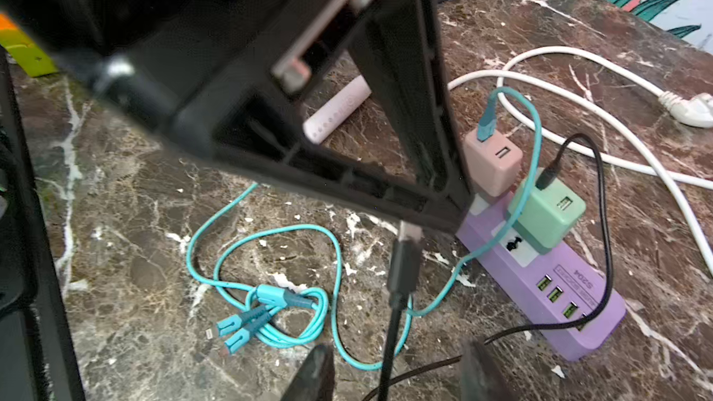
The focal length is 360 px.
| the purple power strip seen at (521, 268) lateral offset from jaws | 89 millimeters to the right |
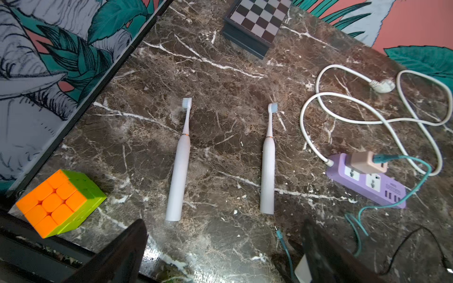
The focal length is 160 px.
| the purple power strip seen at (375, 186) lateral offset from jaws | 312 millimeters to the right |
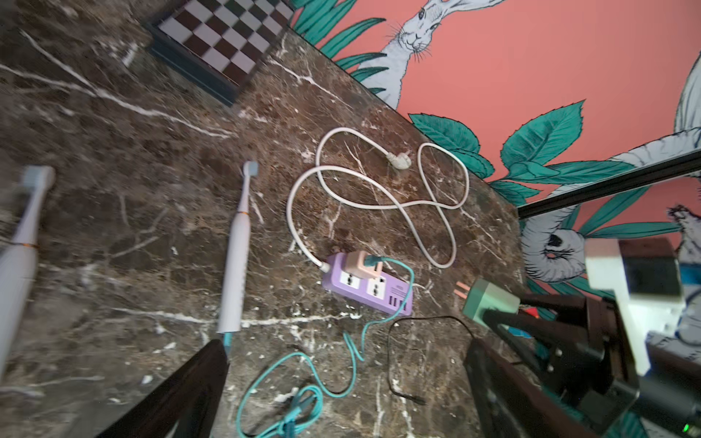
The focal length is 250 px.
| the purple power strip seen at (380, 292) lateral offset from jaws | 58 millimeters to the right |
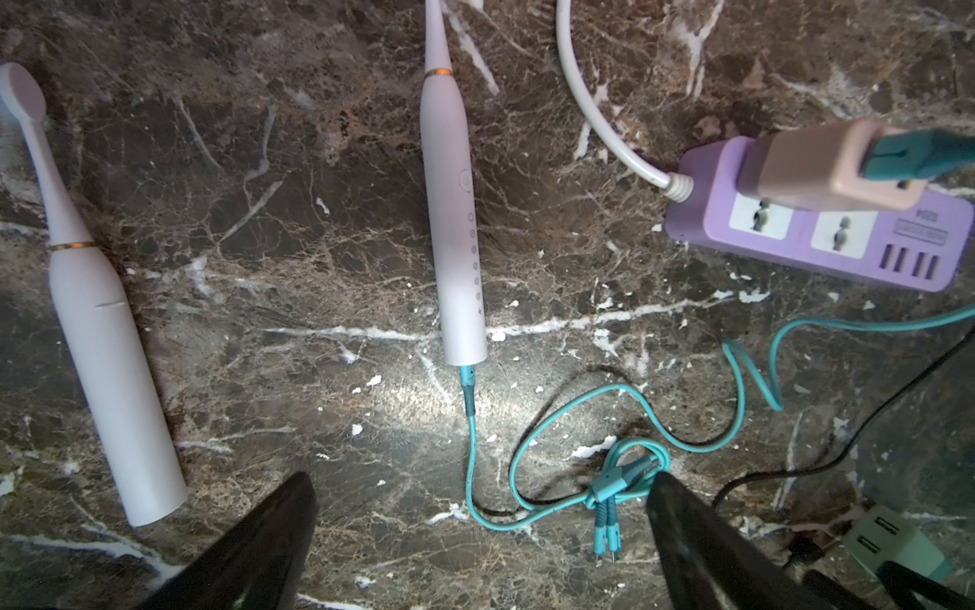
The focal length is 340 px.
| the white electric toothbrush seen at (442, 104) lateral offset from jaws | 17 millimeters to the left |
